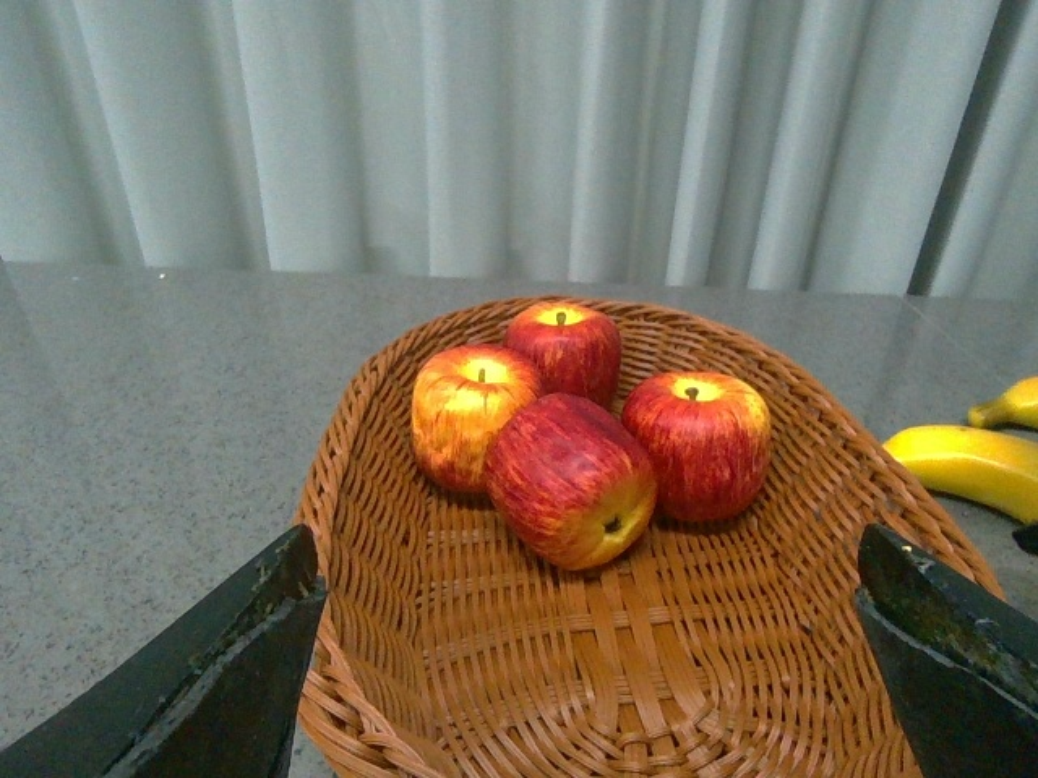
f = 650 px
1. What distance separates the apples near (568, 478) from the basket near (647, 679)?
0.08 meters
